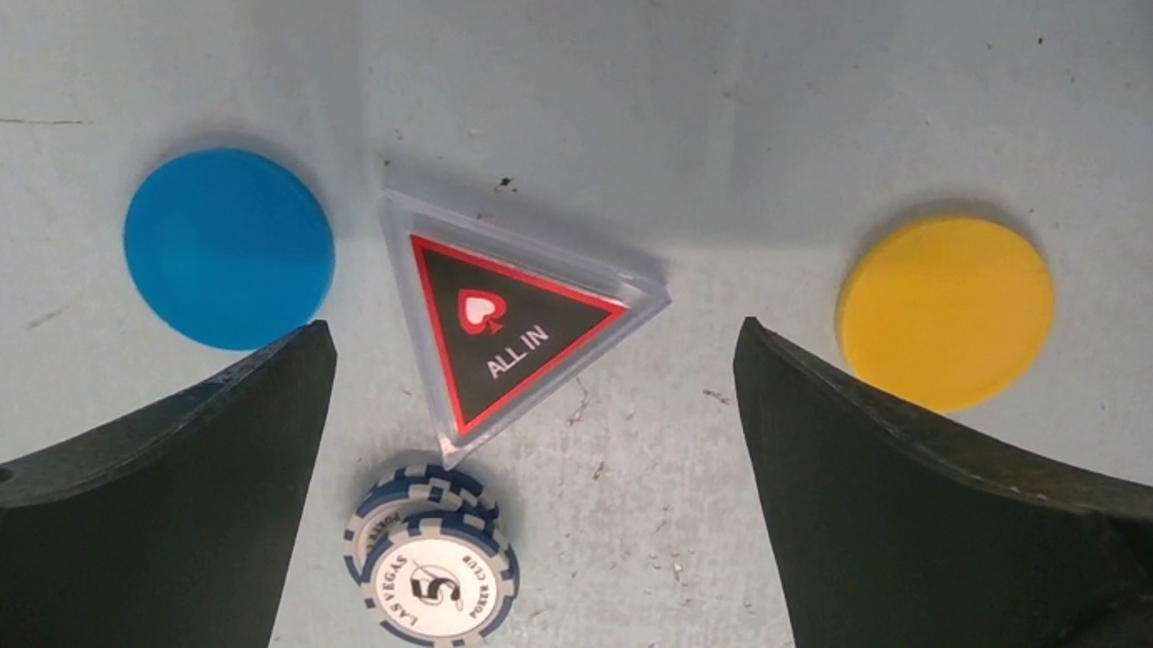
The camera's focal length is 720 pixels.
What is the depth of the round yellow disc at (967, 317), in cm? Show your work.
Actual size ≈ 5.2 cm
Opposite edges: (851, 266), (1040, 349)
Size in the image = sqrt((1040 - 851)^2 + (349 - 266)^2) = 206 px
Depth = focal length * actual size / size in the image = 720 * 5.2 / 206 = 18.2 cm
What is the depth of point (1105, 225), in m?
0.169
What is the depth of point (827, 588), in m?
0.103
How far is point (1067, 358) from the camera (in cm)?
17.9
